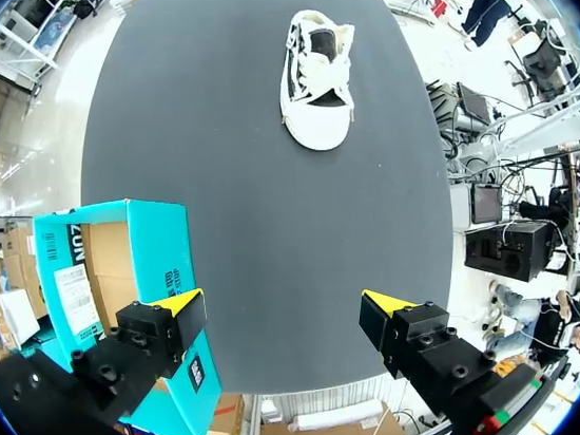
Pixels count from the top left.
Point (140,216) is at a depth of 18.3 cm.
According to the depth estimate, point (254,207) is 31.4 cm from the camera.
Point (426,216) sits 32.8 cm from the camera.
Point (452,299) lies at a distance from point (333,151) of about 154.4 cm.
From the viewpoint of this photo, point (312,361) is 32.3 cm away.
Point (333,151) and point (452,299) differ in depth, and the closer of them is point (333,151).
